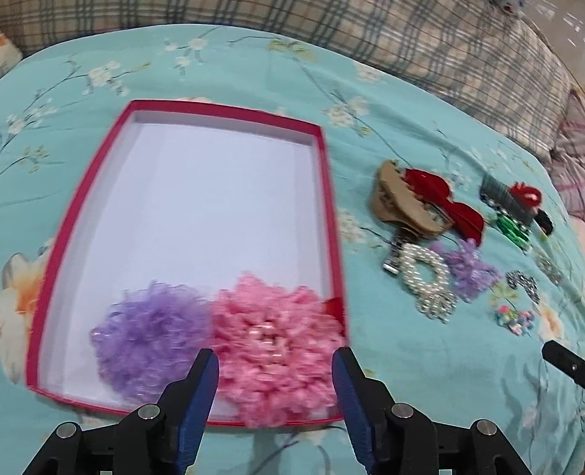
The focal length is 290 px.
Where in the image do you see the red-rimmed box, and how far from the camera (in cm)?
(330, 202), 26.8 cm

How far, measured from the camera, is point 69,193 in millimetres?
219

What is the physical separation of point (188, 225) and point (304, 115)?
21.9cm

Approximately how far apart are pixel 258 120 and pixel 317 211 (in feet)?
0.417

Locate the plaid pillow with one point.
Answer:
(271,6)

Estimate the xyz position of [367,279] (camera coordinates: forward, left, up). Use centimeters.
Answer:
(24.8, -6.5, -3.5)

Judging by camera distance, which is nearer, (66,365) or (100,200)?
(66,365)

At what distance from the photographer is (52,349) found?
148 millimetres

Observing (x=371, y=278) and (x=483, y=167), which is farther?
(x=483, y=167)

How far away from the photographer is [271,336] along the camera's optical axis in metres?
0.171

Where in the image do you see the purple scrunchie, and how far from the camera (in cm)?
(149, 331), 16.7 cm

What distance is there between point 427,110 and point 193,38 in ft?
1.395

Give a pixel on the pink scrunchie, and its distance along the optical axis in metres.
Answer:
(276, 350), 0.168 metres

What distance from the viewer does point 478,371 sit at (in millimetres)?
209

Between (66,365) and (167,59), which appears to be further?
(167,59)

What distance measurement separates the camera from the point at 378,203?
1.001ft

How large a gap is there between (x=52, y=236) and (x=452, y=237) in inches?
16.04

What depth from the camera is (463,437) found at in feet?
0.196

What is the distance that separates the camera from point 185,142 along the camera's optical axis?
280 mm

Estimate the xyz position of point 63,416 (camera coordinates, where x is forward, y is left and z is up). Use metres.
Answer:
(0.126, 0.153, -0.115)

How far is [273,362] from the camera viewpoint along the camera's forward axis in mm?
165
